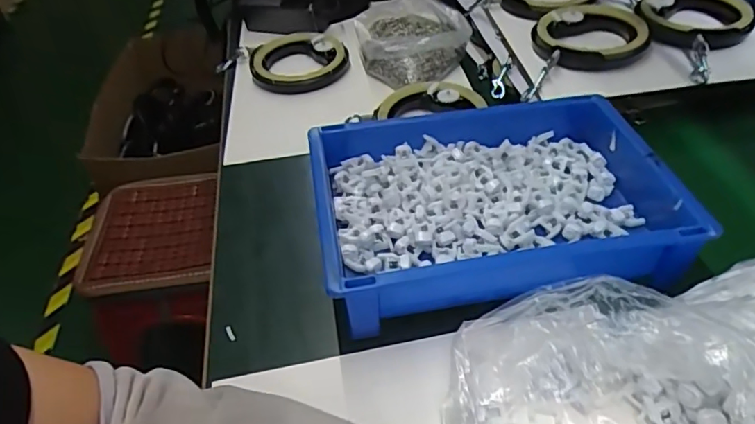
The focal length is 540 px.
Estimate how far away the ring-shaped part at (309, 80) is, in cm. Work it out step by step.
Edges: (250, 70), (349, 56)
Actual span ≈ 13.8 cm
Apparent span = √((349 − 250)² + (70 − 56)²) = 100 px
Distance = focal length × actual span / apparent span = 540 × 13.8 / 100 = 74.5 cm
